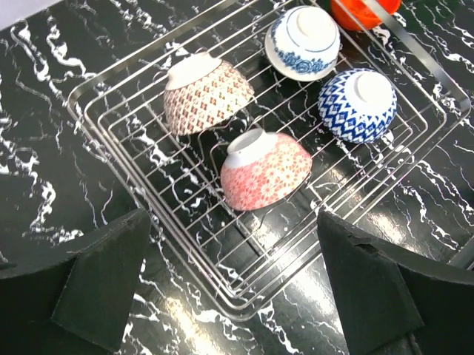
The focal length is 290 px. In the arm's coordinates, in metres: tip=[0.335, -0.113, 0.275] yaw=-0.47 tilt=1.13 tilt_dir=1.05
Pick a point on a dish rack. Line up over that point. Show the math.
Dish rack: at (242, 257)
Going straight down, the gripper lands at: (217, 243)
Offset right in the image ≈ 0.034 m
Offset up in the image ≈ -0.018 m
Image right, in the arm's axes = (cos(yaw), sin(yaw)) = (cos(-0.47), sin(-0.47)) = (0.892, -0.453)
Image up, in the arm's axes = (-sin(yaw), cos(yaw)) = (0.453, 0.892)
Move = offset right · image right + offset up · image up = 0.034 · (0.892, -0.453) + (-0.018) · (0.453, 0.892) = (0.022, -0.031) m
New position = tip + move = (0.335, -0.113) + (0.022, -0.031) = (0.357, -0.144) m
Length of the move = √(0.022² + (-0.031)²) = 0.038 m
Already lined up (within 0.02 m)? 0.038 ≥ 0.02, so no
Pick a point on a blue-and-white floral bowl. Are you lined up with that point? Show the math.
Blue-and-white floral bowl: at (304, 40)
Going straight down, the gripper lands at: (217, 243)
Offset right in the image ≈ 0.110 m
Offset up in the image ≈ 0.274 m
Image right, in the arm's axes = (cos(yaw), sin(yaw)) = (cos(-0.47), sin(-0.47)) = (0.892, -0.453)
Image up, in the arm's axes = (-sin(yaw), cos(yaw)) = (0.453, 0.892)
Move = offset right · image right + offset up · image up = 0.110 · (0.892, -0.453) + 0.274 · (0.453, 0.892) = (0.222, 0.195) m
New position = tip + move = (0.335, -0.113) + (0.222, 0.195) = (0.557, 0.082) m
Length of the move = √(0.222² + 0.195²) = 0.295 m
Lined up (within 0.02 m)? 0.295 ≥ 0.02, so no
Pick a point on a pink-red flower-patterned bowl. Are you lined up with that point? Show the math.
Pink-red flower-patterned bowl: at (265, 164)
Going straight down, the gripper lands at: (217, 243)
Offset right in the image ≈ 0.043 m
Offset up in the image ≈ 0.076 m
Image right, in the arm's axes = (cos(yaw), sin(yaw)) = (cos(-0.47), sin(-0.47)) = (0.892, -0.453)
Image up, in the arm's axes = (-sin(yaw), cos(yaw)) = (0.453, 0.892)
Move = offset right · image right + offset up · image up = 0.043 · (0.892, -0.453) + 0.076 · (0.453, 0.892) = (0.073, 0.048) m
New position = tip + move = (0.335, -0.113) + (0.073, 0.048) = (0.408, -0.065) m
Length of the move = √(0.073² + 0.048²) = 0.087 m
Lined up (within 0.02 m)? 0.087 ≥ 0.02, so no
